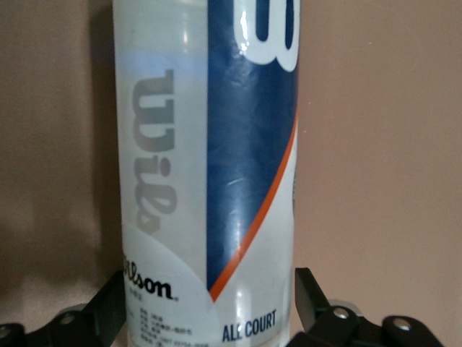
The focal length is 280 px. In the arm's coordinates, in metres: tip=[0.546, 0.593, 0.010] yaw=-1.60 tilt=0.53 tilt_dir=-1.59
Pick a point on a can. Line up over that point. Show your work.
Can: pixel (206, 69)
Where the gripper would land: (214, 276)
Offset right in the image ≈ -0.028 m
Offset up in the image ≈ 0.102 m
Image right, in the arm's axes = (cos(yaw), sin(yaw)) = (cos(-1.60), sin(-1.60)) = (-0.029, -1.000)
Image up, in the arm's axes = (-sin(yaw), cos(yaw)) = (1.000, -0.029)
Move = offset right · image right + offset up · image up = -0.028 · (-0.029, -1.000) + 0.102 · (1.000, -0.029) = (0.103, 0.025) m
Target = tip + move = (0.546, 0.593) + (0.103, 0.025) = (0.649, 0.618) m
Length of the move = √(0.103² + 0.025²) = 0.106 m
Lined up before the move (within 0.02 m)? 0.106 ≥ 0.02, so no
